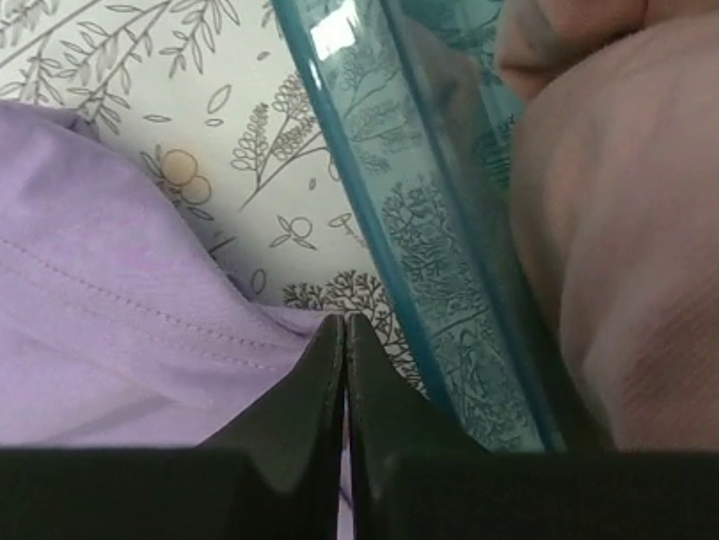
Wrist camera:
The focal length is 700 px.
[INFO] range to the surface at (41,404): 21.3 cm
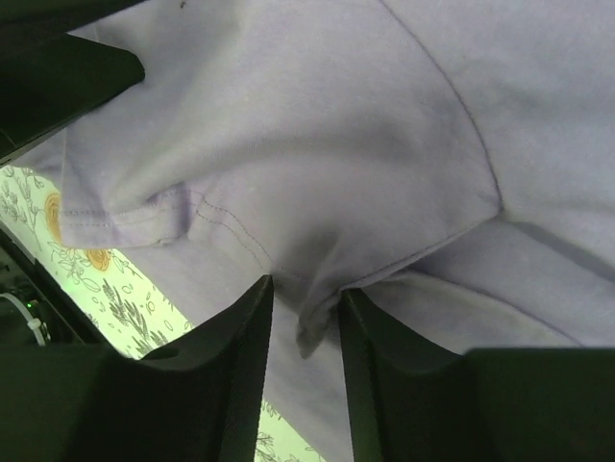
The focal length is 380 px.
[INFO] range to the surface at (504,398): 3.1 cm
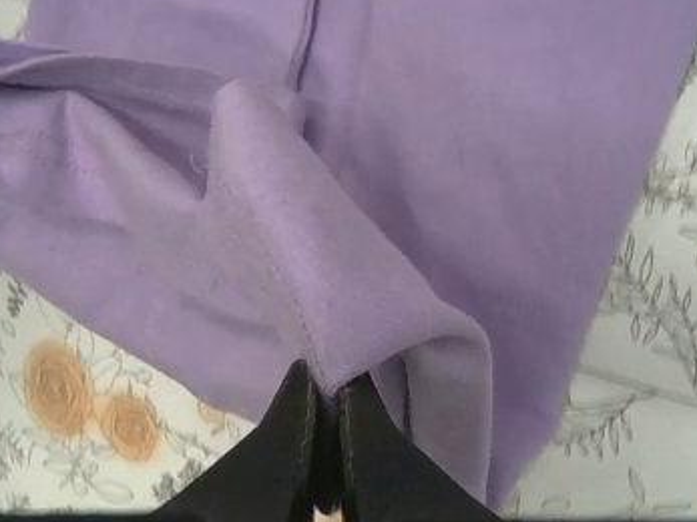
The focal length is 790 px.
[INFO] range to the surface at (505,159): 22.5 cm
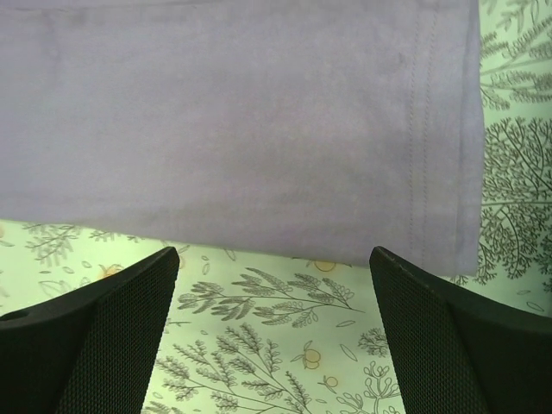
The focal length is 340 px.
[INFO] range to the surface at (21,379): 6.0 cm
